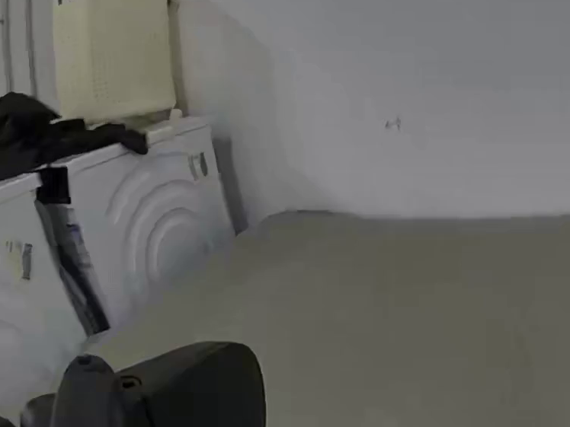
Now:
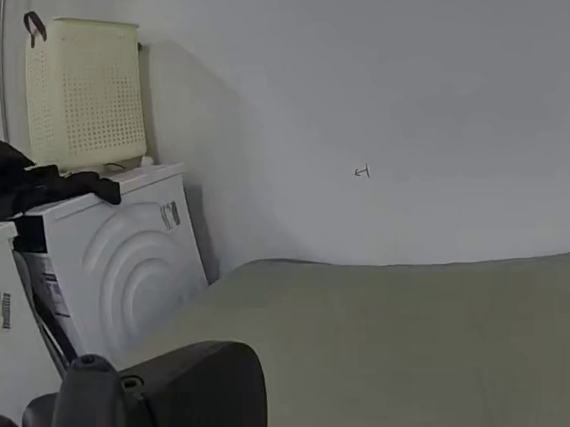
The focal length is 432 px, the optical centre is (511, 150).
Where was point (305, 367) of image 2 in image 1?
[325, 319]
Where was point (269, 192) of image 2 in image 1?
[298, 145]
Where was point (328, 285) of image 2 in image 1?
[354, 237]
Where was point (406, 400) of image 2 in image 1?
[426, 356]
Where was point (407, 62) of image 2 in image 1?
[441, 14]
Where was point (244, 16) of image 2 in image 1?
out of view
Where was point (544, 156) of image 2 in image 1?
out of view
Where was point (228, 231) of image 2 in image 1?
[257, 183]
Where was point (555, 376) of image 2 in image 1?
out of view
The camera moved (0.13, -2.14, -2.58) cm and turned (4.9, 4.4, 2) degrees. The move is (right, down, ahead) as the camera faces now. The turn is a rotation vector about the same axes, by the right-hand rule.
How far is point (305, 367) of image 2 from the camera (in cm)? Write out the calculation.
Same point in image 1: (325, 319)
Lens distortion: too large to triangulate
Estimated depth ≈ 66.1 cm
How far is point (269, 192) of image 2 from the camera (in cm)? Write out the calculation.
Same point in image 1: (298, 145)
Lens distortion: too large to triangulate
Estimated depth ≈ 121.9 cm
